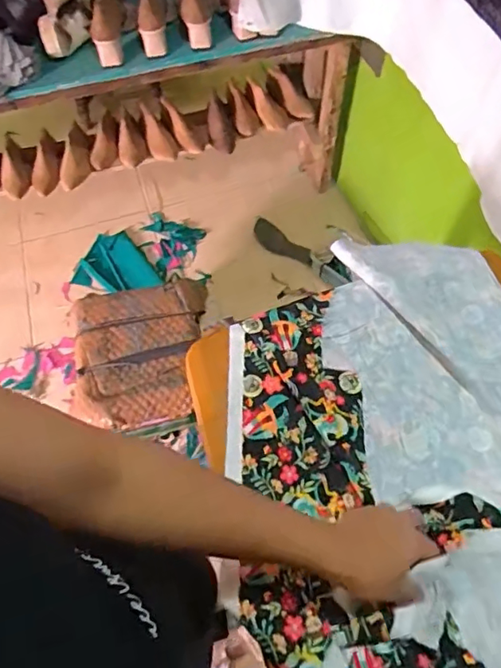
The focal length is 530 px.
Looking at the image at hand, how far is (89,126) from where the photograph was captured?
195.9 centimetres

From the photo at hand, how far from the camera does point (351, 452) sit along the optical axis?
59.5 centimetres

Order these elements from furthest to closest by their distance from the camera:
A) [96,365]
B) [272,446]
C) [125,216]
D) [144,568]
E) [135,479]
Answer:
1. [125,216]
2. [96,365]
3. [272,446]
4. [144,568]
5. [135,479]

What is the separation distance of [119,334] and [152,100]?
1.142m

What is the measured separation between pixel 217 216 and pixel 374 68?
30.13 inches

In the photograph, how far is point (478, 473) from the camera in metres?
0.594

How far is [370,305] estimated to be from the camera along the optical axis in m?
0.701

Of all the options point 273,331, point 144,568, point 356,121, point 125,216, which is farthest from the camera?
point 125,216

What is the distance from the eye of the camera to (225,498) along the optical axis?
421mm

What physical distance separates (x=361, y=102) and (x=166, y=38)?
0.579 meters

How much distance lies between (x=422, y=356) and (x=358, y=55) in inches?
37.45

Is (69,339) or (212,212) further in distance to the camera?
(212,212)

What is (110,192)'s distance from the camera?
173.6 centimetres

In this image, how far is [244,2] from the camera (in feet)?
3.430

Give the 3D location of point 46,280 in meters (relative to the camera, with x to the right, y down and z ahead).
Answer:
(-0.644, -0.174, 1.671)

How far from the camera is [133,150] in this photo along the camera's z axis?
1.526 meters

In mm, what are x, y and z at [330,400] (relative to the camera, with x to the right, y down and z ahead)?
(92, 72, 623)

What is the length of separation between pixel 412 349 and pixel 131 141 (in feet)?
3.896

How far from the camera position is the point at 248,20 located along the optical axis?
1.081 metres

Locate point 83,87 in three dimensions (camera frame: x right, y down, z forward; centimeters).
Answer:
(-37.4, -55.1, 111.8)

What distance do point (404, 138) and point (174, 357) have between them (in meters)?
0.917

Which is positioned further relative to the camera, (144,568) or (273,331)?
(273,331)

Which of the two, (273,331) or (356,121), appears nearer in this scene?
(273,331)
